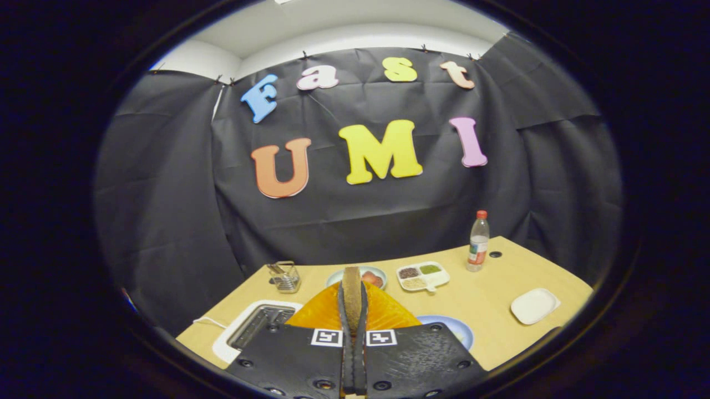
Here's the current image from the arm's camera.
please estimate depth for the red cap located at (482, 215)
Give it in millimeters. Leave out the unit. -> 451
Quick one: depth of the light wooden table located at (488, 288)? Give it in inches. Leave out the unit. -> 13.9
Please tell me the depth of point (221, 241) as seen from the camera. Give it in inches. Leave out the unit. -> 27.4
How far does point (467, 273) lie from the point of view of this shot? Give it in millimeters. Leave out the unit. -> 478
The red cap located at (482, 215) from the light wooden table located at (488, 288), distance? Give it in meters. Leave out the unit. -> 0.261
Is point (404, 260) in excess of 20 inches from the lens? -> Yep
